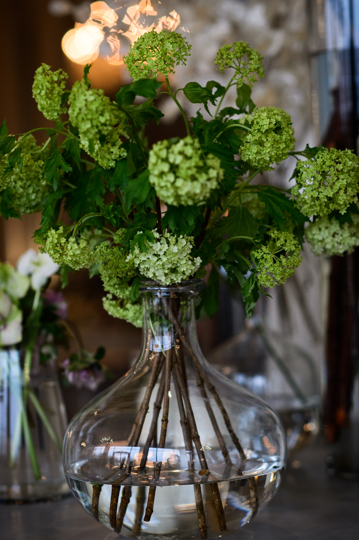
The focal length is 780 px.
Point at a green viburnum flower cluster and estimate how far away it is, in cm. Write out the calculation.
Pixel: (118, 285)
Edge pixels: (106, 242), (128, 322)
Apparent size = sqrt((128 - 106)^2 + (322 - 242)^2) = 83 px
Physical size ≈ 7.8 cm
Depth = focal length * physical size / apparent size = 780 * 7.8 / 83 = 73.3 cm
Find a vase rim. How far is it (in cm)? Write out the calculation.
Pixel: (172, 289)
Edge pixels: (139, 289), (205, 287)
Apparent size = sqrt((205 - 139)^2 + (289 - 287)^2) = 66 px
Physical size ≈ 6.2 cm
Depth = focal length * physical size / apparent size = 780 * 6.2 / 66 = 73.3 cm
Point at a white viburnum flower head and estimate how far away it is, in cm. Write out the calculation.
Pixel: (166, 258)
Edge pixels: (126, 258), (201, 259)
Apparent size = sqrt((201 - 126)^2 + (259 - 258)^2) = 75 px
Physical size ≈ 6.5 cm
Depth = focal length * physical size / apparent size = 780 * 6.5 / 75 = 67.6 cm
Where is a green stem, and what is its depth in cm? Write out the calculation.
Pixel: (29, 443)
Edge pixels: (22, 400), (37, 479)
Apparent size = sqrt((37 - 22)^2 + (479 - 400)^2) = 80 px
Physical size ≈ 9.5 cm
Depth = focal length * physical size / apparent size = 780 * 9.5 / 80 = 92.6 cm
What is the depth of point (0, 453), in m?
0.92
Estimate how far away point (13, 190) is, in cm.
75.2
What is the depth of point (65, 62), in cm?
134.9
